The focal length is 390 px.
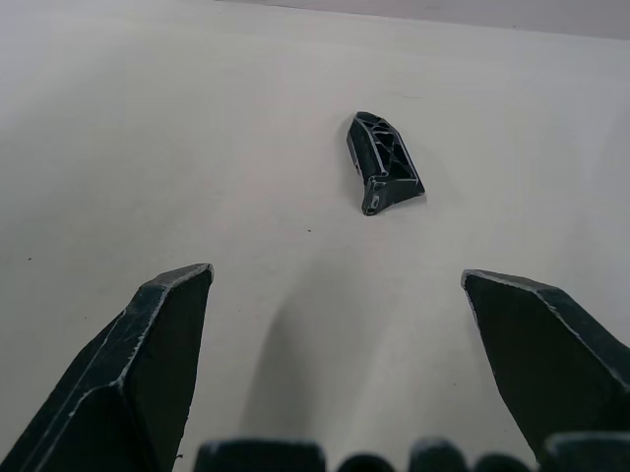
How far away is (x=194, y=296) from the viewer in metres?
0.084

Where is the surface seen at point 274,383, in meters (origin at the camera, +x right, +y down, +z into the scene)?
(-0.013, 0.047, 0.118)

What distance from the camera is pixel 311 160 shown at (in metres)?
0.185

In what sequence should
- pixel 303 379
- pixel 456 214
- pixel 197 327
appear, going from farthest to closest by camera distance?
pixel 456 214
pixel 303 379
pixel 197 327

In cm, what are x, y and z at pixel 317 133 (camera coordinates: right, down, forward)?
(0.1, -5.1, 19.8)

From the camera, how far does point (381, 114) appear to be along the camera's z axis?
0.673 feet

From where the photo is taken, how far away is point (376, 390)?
0.376 ft

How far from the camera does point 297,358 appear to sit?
4.82 inches

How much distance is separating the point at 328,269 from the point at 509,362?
7.4 cm

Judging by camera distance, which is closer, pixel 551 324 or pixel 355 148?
pixel 551 324

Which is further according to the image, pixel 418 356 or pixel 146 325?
pixel 418 356

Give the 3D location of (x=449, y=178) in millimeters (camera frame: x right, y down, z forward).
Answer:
(61, -25, 173)

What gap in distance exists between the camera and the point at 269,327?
0.129 metres

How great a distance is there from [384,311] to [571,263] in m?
0.075

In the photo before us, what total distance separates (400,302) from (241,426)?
0.213ft

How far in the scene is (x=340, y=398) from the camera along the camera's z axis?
0.114 meters

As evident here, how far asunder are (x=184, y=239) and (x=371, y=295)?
7.9 centimetres

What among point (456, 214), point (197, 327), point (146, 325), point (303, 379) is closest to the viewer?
point (146, 325)

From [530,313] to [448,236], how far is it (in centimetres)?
8.1

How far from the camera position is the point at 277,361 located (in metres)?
0.122

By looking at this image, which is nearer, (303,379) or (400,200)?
(303,379)

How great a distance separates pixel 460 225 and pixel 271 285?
8.0cm

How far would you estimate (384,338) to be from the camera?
125mm
